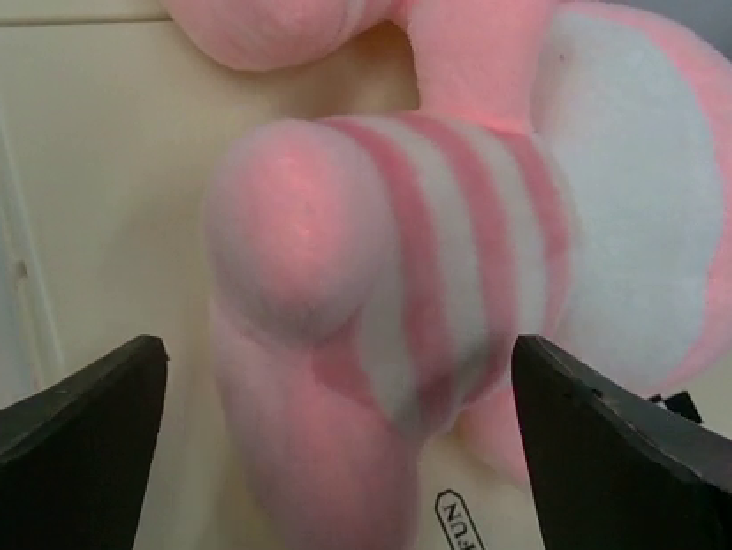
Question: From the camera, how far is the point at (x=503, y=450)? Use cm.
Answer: 18.4 cm.

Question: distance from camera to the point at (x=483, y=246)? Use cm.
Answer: 14.8 cm.

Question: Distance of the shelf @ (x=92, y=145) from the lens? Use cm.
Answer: 19.3 cm.

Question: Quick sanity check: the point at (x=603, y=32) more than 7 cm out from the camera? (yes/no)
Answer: Yes.

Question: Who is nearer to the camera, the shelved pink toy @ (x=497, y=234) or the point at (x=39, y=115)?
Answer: The shelved pink toy @ (x=497, y=234).

